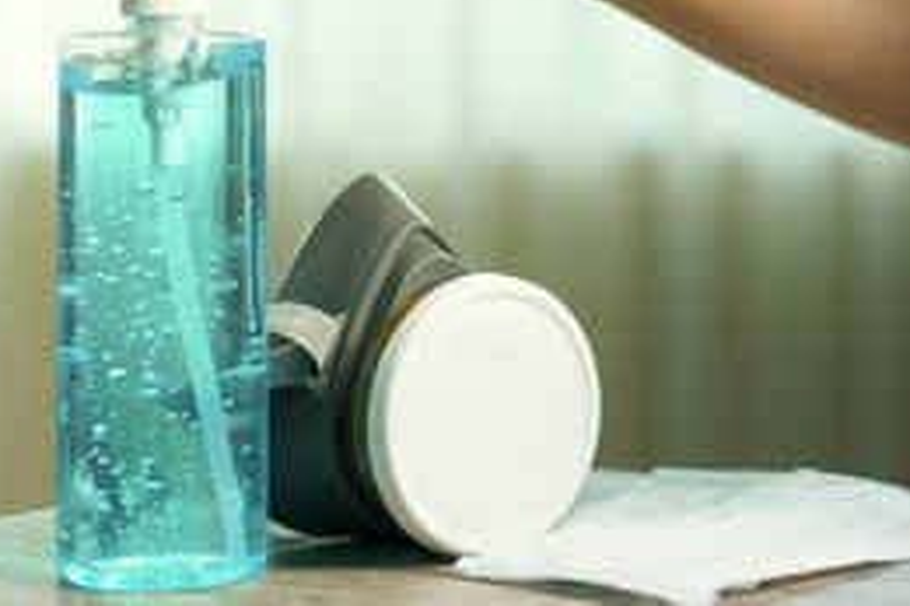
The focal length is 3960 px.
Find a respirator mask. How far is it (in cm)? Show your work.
Position in the image: (421, 387)
Endpoints: (306, 239), (533, 530)
Size in pixels = √((533 − 306)² + (530 − 239)²) = 369 px
Actual size ≈ 11.7 cm
Distance = focal length × actual size ÷ size in pixels = 3960 × 11.7 ÷ 369 = 125.6 cm
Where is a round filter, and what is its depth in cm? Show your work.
Position in the image: (481, 415)
Endpoints: (453, 551), (512, 278)
Size in pixels = √((512 − 453)² + (551 − 278)²) = 279 px
Actual size ≈ 8.8 cm
Distance = focal length × actual size ÷ size in pixels = 3960 × 8.8 ÷ 279 = 124.9 cm
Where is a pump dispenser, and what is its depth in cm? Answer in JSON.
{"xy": [162, 278], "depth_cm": 119.4}
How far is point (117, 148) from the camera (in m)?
1.194
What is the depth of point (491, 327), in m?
1.250
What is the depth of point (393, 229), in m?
1.294
